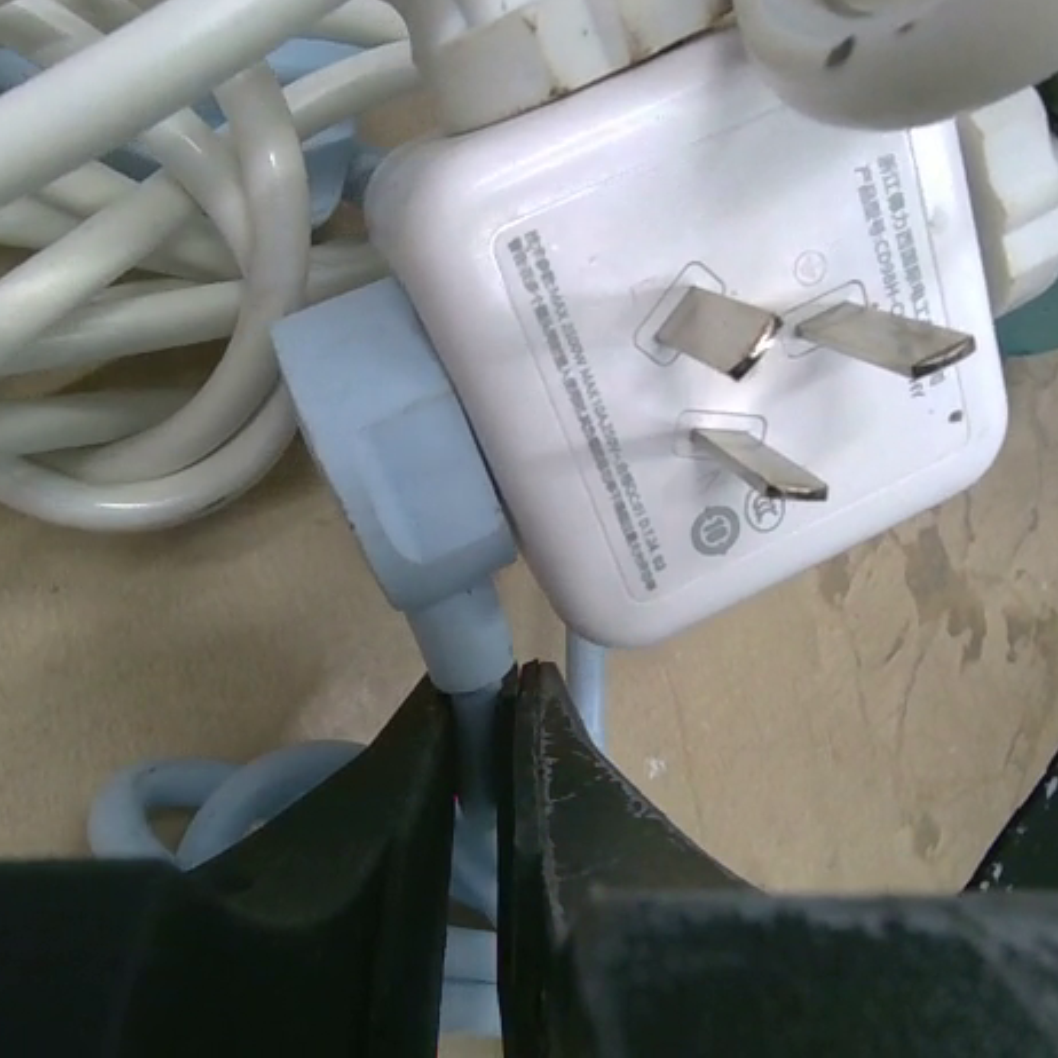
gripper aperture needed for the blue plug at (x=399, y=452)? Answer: Roughly 1.5 cm.
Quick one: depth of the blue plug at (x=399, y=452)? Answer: Roughly 10.0 cm.
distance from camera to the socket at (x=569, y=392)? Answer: Roughly 9.8 cm.
